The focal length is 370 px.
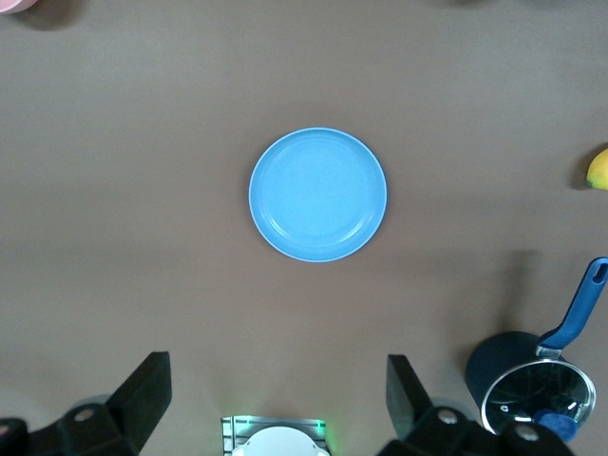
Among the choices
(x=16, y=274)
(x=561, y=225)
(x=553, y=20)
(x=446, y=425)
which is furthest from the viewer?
(x=16, y=274)

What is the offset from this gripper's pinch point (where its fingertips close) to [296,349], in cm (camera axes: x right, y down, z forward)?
(-0.6, 15.0, 47.9)

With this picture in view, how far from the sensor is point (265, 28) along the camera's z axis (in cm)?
48.5

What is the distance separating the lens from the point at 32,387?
67.9cm

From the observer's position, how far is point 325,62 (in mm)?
497

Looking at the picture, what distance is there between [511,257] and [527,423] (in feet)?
1.812

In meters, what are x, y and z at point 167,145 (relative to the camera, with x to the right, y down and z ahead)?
(-0.202, -0.122, 0.535)

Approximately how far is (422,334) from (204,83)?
20.79 inches

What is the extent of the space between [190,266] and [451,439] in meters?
0.549

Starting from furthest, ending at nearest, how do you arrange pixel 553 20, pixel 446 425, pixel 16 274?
pixel 16 274, pixel 553 20, pixel 446 425

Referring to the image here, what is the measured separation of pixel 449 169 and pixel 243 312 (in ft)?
1.308

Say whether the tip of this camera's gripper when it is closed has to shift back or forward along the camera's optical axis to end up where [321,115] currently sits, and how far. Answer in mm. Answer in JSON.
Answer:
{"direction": "forward", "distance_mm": 355}

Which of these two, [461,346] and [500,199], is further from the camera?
[461,346]

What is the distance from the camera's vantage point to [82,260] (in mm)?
595

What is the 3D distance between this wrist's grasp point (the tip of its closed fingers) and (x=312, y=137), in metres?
0.402

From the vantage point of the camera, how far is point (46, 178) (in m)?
0.552

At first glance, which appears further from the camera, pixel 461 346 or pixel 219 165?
pixel 461 346

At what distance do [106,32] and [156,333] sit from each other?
1.544ft

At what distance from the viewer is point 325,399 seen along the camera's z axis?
2.225 feet

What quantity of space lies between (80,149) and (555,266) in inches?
29.84

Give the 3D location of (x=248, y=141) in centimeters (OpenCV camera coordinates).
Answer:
(-8.4, -12.8, 53.1)

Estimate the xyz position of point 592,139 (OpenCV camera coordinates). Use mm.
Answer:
(411, -130, 524)

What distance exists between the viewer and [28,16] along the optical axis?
1.592ft

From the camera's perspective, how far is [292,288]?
0.606 m

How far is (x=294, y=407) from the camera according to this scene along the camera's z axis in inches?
26.97

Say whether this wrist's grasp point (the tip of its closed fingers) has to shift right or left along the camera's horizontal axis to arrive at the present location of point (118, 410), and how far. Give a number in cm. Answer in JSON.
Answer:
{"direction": "left", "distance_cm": 4.7}
